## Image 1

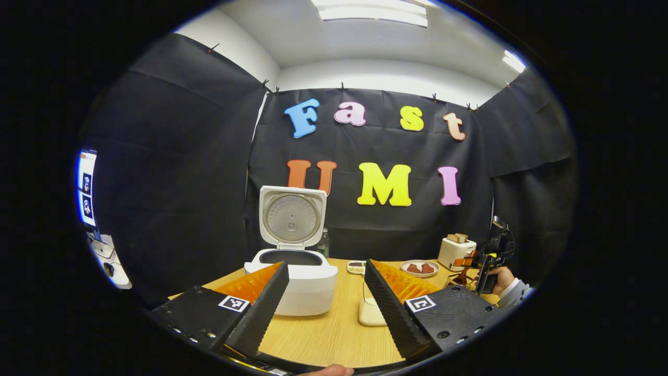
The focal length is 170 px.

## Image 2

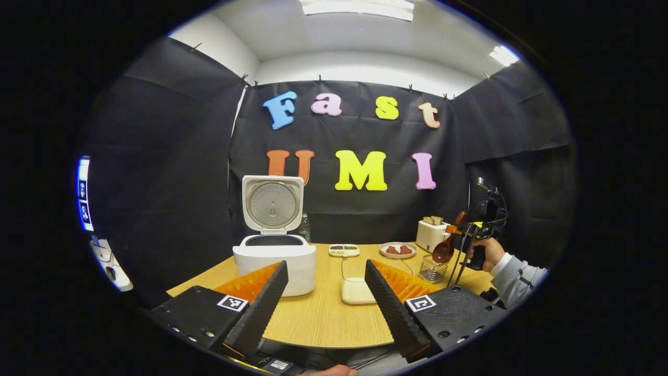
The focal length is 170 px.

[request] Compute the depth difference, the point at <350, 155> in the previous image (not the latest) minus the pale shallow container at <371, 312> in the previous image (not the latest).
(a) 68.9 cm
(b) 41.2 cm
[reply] (a) 68.9 cm
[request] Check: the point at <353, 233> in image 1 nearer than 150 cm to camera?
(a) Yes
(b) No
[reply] (a) Yes
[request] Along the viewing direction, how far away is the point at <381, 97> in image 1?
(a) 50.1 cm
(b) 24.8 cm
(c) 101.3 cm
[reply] (c) 101.3 cm
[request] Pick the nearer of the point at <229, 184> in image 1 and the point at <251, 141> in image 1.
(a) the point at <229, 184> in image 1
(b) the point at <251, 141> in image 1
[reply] (a) the point at <229, 184> in image 1
